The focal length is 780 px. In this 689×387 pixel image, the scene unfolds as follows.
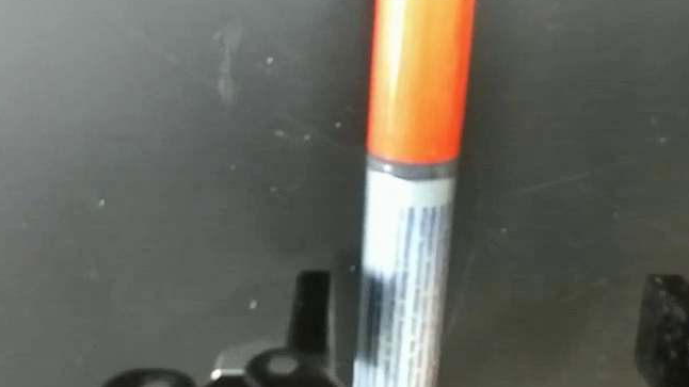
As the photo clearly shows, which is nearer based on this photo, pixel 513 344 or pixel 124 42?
pixel 124 42

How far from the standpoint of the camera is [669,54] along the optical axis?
0.16 meters

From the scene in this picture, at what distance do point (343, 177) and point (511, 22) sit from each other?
46 millimetres

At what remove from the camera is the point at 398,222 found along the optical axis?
15.2 centimetres

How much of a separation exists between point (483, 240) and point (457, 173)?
17 mm

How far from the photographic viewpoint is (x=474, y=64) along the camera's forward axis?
0.16m

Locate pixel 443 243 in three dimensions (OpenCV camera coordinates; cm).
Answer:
(2.0, 1.0, 15.7)

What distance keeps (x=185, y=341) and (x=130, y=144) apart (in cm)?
4.8

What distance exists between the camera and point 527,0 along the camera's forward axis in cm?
15.4

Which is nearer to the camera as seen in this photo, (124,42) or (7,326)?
(124,42)

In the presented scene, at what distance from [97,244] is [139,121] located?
0.096 feet

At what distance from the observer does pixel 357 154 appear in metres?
0.16

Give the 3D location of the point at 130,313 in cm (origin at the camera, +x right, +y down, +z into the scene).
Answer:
(-4.7, 2.7, 17.3)

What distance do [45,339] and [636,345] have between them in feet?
0.43

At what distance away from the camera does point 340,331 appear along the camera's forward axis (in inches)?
7.01

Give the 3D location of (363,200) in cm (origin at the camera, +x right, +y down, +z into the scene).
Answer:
(0.4, 0.2, 16.7)

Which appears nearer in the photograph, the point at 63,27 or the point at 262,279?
the point at 63,27

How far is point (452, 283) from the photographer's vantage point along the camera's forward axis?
176 millimetres

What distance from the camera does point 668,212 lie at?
17.4 centimetres

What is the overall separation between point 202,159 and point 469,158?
0.183 feet

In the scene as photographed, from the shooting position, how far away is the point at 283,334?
0.18m
